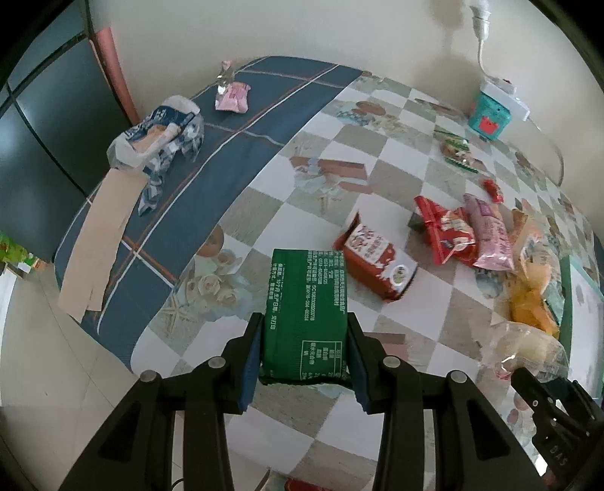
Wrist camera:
Q1. Someone named the side of the pink packet at (x=487, y=224) that the green snack pack is on and got it right. Which side did they name, right or left?
(A) left (B) right
A1. A

Q2. If the pink packet at (x=487, y=224) were knocked straight sideways toward the farther of the photo's left and right edges, which edge would it head for, left or right?
(A) right (B) left
A2. B

Q3. A time-of-flight sensor at the camera times light round trips. Which gives the shorter round trip: the pink packet at (x=487, y=224) or the green snack pack?
(A) the green snack pack (B) the pink packet
A3. A

Q4. Which of the pink packet at (x=487, y=224) or the green snack pack could the wrist camera touch with a shorter straight move?
(A) the pink packet (B) the green snack pack
A4. B

